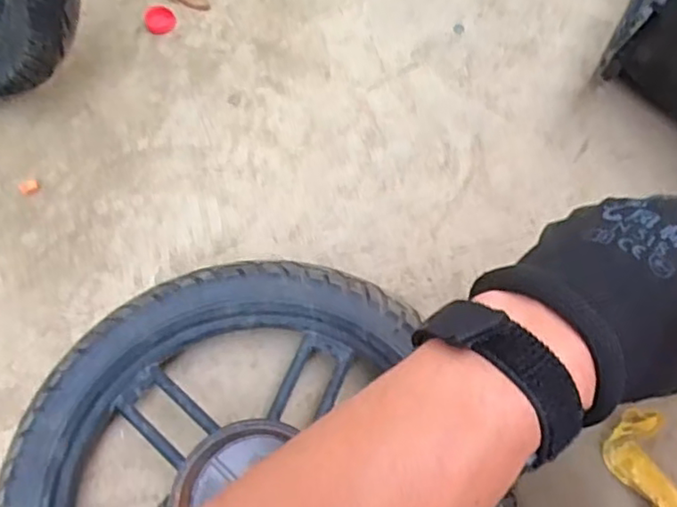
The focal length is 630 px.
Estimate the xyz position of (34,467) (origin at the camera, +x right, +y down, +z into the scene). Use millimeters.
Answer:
(-224, 158, 468)

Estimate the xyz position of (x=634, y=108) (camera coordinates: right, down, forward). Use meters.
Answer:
(0.313, -0.153, 0.665)

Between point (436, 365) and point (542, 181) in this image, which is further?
point (542, 181)

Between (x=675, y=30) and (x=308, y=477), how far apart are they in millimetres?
574

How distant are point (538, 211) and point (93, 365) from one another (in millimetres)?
429

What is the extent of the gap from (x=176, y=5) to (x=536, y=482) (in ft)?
2.041

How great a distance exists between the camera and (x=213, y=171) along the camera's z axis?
2.110 ft

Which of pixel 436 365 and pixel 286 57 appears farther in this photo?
pixel 286 57

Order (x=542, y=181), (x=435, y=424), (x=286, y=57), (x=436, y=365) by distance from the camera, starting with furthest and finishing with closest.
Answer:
1. (x=286, y=57)
2. (x=542, y=181)
3. (x=436, y=365)
4. (x=435, y=424)

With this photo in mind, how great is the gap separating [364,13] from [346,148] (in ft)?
0.599

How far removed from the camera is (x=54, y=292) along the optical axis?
23.29 inches

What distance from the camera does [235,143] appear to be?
2.155 feet

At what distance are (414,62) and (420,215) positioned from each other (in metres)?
0.188

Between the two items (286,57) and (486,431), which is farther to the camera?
(286,57)

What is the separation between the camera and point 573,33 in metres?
0.711

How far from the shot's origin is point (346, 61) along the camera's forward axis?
699 mm

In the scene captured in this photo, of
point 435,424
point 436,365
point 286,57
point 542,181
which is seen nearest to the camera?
point 435,424

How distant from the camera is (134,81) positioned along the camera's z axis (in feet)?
2.257

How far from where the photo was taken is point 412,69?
694 millimetres

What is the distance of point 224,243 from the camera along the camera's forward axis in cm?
61.3

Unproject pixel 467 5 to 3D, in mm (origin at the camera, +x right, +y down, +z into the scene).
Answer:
(147, -283, 724)

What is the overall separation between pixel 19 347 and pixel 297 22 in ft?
1.464

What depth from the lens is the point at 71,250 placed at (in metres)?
0.607
